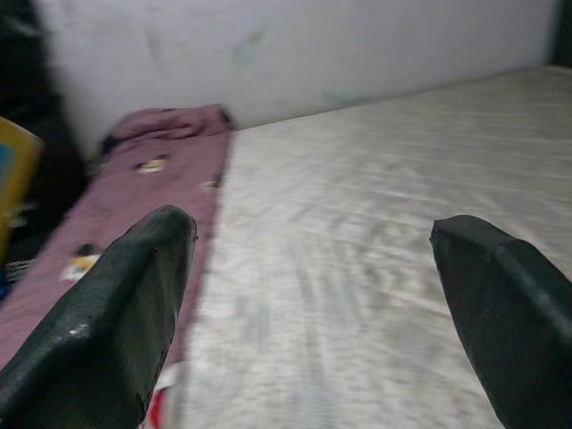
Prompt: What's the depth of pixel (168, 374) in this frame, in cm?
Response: 48.3 cm

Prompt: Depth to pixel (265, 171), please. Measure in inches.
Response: 39.8 in

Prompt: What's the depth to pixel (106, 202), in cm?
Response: 96.3 cm

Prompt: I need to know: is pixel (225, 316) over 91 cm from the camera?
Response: no

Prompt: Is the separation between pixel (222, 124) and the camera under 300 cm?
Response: yes

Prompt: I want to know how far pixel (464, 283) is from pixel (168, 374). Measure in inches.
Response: 19.3 in

